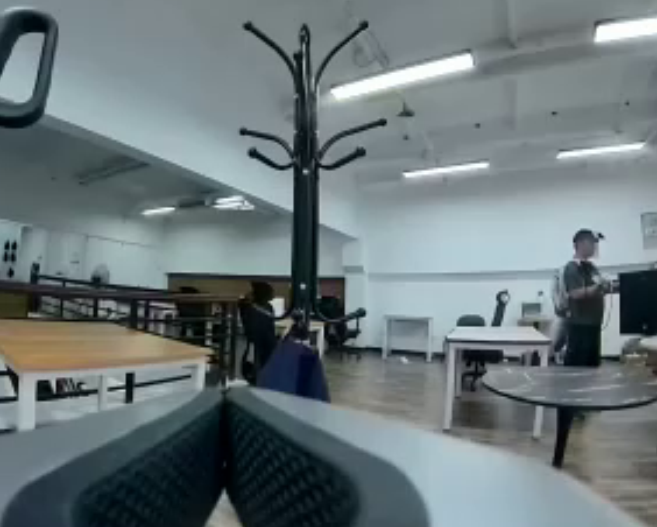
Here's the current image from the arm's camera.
The spot at (362,332) has a depth from the camera of 6.60 m.
The spot at (483,264) and the spot at (185,173) differ in depth, and the closer of them is the spot at (185,173).
Looking through the camera, the spot at (401,10) is about 2.95 m away.
The estimated depth of the spot at (178,103) from the camera is 2.84 m.
